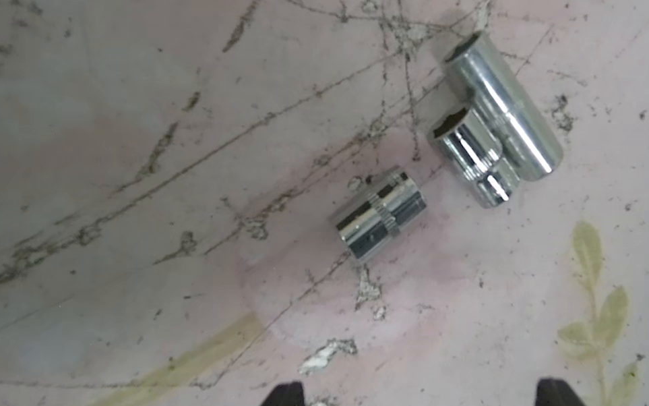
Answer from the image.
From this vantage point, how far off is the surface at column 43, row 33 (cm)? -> Around 12.3 centimeters.
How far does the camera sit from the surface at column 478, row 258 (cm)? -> Roughly 15.4 centimeters from the viewpoint.
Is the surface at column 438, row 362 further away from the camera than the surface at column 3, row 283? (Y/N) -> Y
